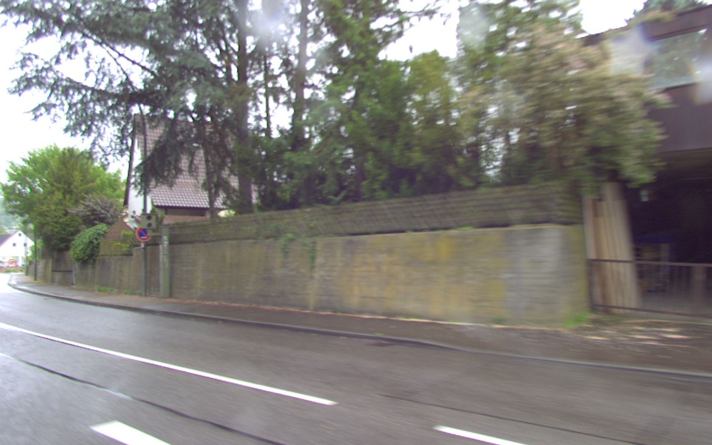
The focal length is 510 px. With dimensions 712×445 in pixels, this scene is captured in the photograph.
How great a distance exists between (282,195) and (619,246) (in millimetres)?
11234

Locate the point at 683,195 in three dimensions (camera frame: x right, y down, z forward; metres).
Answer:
(11.09, -0.89, 17.14)

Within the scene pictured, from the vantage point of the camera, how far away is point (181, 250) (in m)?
19.1

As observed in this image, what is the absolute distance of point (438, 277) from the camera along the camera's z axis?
11.4 m

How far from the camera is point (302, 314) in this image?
13430mm

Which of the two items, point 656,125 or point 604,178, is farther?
point 604,178

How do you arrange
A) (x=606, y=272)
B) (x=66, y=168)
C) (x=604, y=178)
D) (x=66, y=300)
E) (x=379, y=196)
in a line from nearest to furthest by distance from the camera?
(x=604, y=178)
(x=606, y=272)
(x=379, y=196)
(x=66, y=300)
(x=66, y=168)

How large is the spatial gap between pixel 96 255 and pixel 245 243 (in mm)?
13332

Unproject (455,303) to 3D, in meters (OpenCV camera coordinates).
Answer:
(2.18, 1.72, 11.06)

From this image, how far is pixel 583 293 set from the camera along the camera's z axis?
414 inches

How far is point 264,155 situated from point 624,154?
400 inches

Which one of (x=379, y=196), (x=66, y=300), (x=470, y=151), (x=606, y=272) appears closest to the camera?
(x=606, y=272)

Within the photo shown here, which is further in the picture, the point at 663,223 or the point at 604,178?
the point at 663,223

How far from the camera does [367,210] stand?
12.9 m

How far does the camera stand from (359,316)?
40.9ft

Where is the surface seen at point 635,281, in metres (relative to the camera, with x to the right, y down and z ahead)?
(6.28, 1.29, 11.30)

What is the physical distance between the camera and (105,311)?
660 inches

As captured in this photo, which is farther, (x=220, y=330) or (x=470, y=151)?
(x=470, y=151)

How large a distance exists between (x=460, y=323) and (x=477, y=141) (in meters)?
3.84

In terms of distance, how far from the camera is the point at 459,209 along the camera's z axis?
36.8 ft

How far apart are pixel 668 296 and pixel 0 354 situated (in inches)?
548

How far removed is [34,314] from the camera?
1572 cm

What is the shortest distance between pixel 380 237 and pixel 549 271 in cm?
423
